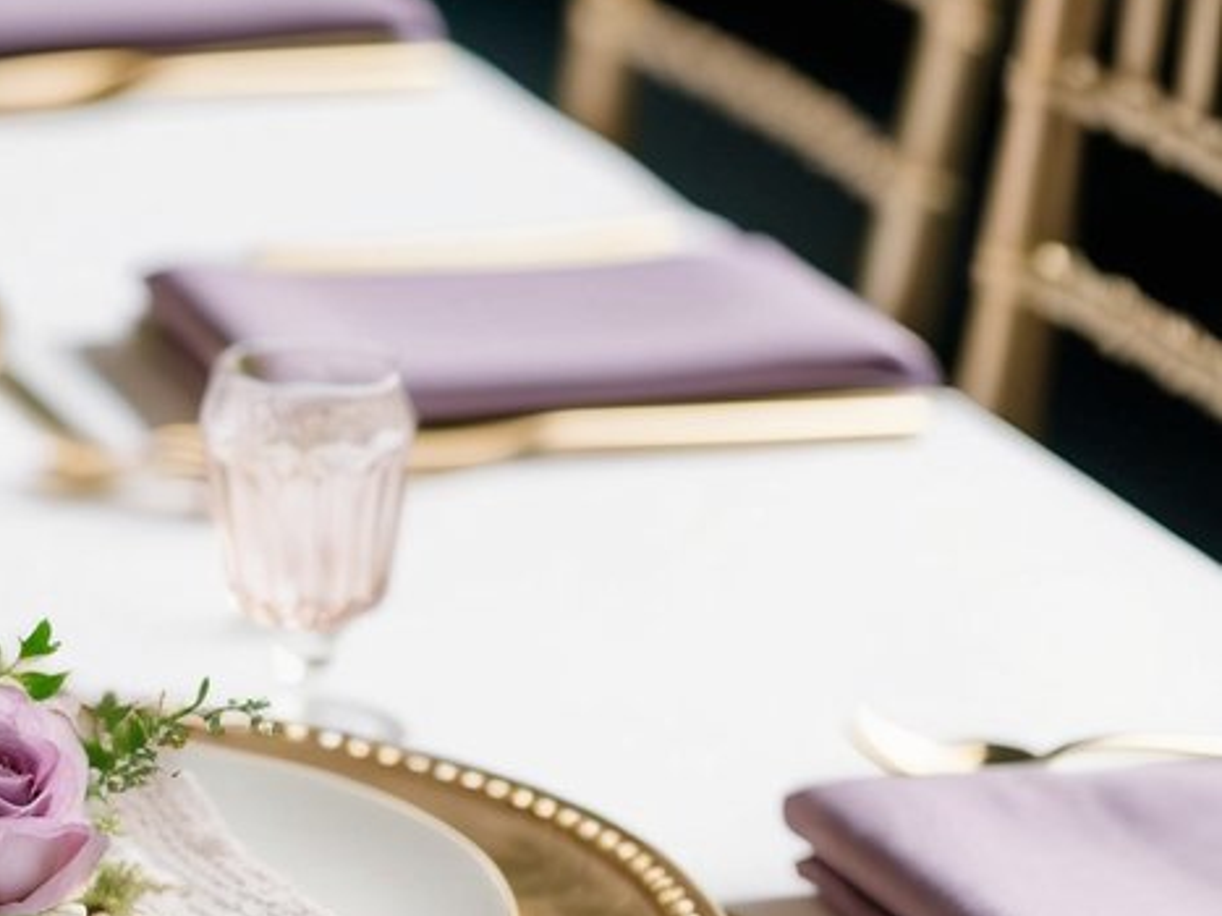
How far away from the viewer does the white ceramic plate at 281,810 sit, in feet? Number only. 5.2
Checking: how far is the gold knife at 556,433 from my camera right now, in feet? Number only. 6.3
